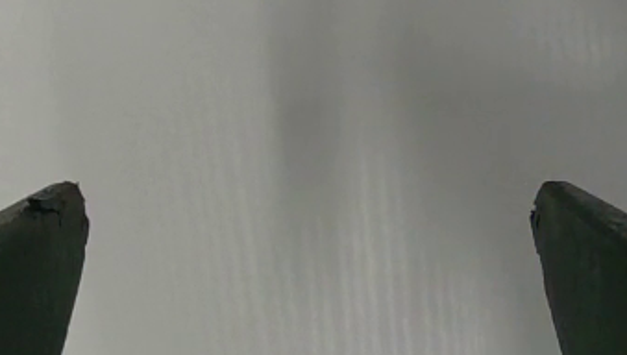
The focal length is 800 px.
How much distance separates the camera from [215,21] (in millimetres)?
241

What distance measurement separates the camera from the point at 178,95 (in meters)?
0.25

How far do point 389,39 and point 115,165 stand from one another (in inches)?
4.05

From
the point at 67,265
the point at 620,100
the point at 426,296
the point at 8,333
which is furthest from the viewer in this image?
the point at 426,296

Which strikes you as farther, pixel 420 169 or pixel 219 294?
pixel 219 294

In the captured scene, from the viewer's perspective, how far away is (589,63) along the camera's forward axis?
20.4 centimetres

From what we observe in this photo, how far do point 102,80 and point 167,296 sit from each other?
7.4 cm

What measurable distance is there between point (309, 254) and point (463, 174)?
54 millimetres

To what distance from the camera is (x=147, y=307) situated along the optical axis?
27.1 cm

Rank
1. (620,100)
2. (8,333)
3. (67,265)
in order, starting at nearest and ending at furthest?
(8,333) < (67,265) < (620,100)

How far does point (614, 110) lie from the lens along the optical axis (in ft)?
0.67

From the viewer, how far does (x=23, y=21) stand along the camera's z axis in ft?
0.88

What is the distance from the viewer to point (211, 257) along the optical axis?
0.26 metres

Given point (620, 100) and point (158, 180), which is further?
point (158, 180)

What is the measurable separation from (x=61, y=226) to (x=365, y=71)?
0.371 ft

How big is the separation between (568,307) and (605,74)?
3.51 inches

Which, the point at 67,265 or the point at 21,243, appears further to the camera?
the point at 67,265

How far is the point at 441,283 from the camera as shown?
0.23 metres

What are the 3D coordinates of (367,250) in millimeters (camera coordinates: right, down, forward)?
(16, 21, 238)

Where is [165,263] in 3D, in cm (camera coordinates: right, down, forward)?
(-4.9, 2.8, 26.5)

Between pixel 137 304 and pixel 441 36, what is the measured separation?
13.6 centimetres

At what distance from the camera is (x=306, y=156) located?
239 mm

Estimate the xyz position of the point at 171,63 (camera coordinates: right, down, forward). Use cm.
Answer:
(-4.5, -3.6, 24.9)
